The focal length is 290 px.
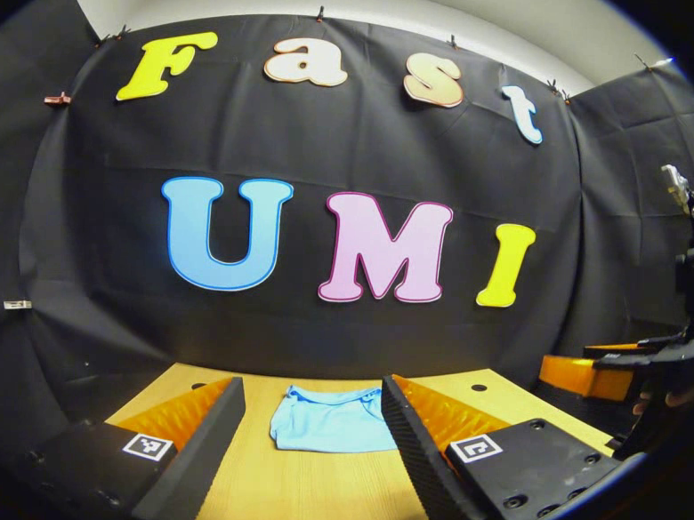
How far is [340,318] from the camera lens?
746 mm

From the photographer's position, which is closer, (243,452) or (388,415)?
(388,415)

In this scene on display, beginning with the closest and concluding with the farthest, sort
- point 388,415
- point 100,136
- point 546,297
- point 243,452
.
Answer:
point 388,415 → point 243,452 → point 100,136 → point 546,297

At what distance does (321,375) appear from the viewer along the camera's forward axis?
777mm

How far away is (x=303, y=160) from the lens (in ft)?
2.209

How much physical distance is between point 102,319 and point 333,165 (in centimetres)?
83.4

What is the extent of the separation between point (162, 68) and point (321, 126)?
569 millimetres

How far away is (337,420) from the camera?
1.866 ft

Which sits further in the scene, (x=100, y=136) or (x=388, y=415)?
(x=100, y=136)

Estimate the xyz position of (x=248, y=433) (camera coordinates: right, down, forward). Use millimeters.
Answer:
(-195, 421, 473)

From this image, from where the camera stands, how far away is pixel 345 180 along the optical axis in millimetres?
696

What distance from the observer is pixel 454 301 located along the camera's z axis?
0.796 metres

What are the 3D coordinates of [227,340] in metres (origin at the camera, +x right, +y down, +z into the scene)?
(-0.324, 0.257, 0.707)

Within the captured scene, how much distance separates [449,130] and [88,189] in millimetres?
1090

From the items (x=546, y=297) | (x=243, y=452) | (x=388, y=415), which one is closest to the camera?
(x=388, y=415)

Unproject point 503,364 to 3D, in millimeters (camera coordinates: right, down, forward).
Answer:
(592, 436, 884)

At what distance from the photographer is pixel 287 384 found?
735 mm

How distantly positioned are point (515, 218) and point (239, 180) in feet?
2.708

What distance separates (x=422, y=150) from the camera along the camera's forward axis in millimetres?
721

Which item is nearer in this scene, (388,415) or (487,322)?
(388,415)

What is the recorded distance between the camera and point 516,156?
2.548 ft

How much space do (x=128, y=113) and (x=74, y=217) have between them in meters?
0.390

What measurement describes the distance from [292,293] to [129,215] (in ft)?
1.667
